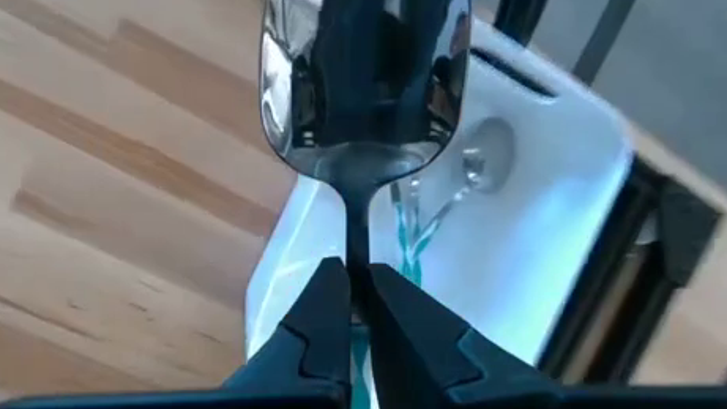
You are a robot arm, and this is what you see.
Prompt: Depth estimate for the shiny bowl at [361, 38], please. Answer in m. Just the number.
Response: 0.093

Prompt: Depth estimate for the surface at [529, 329], please. Answer in m. Just the number.
Response: 0.280

Prompt: Depth estimate for the surface at [502, 264], please. Answer in m. Just the number.
Response: 0.301

